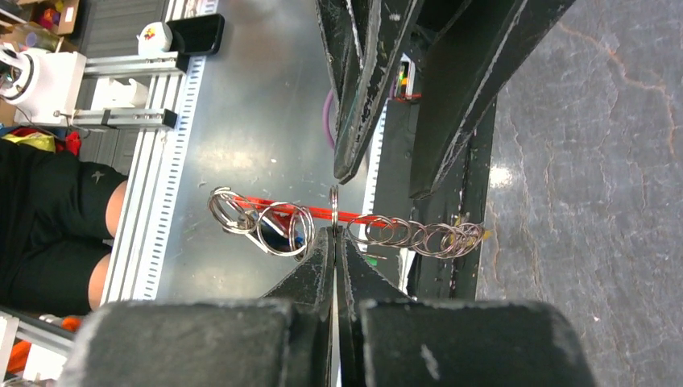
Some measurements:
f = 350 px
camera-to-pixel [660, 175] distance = 37.6 centimeters
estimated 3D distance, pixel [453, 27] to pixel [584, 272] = 37.8 centimeters
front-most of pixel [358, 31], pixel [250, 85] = pixel [358, 31]
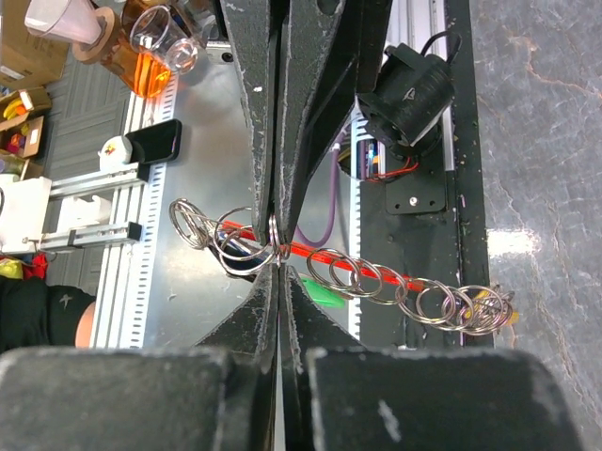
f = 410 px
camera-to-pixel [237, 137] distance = 64.9 centimeters
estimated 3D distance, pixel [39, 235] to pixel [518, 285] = 81.0 centimeters
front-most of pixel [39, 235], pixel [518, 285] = pixel [518, 285]
